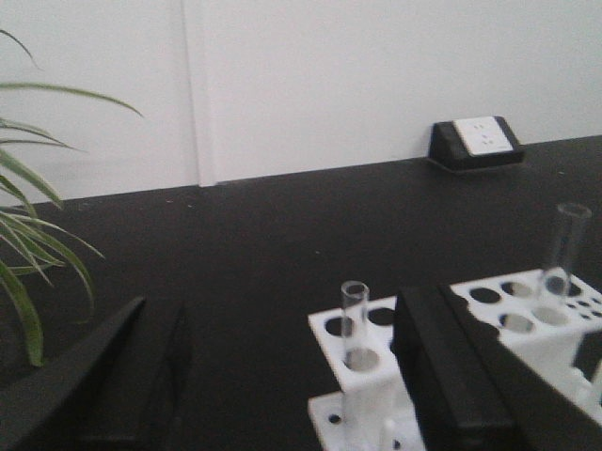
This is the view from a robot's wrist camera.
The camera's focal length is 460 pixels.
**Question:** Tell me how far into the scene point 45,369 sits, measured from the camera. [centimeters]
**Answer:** 8.2 cm

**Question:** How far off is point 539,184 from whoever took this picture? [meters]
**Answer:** 0.788 m

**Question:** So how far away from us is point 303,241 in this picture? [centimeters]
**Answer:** 62.7 cm

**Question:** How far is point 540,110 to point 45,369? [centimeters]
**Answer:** 106.1 cm

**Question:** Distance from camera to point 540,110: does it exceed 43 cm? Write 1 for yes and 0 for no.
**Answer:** 1

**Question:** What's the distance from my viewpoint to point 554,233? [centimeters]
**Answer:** 31.1 cm

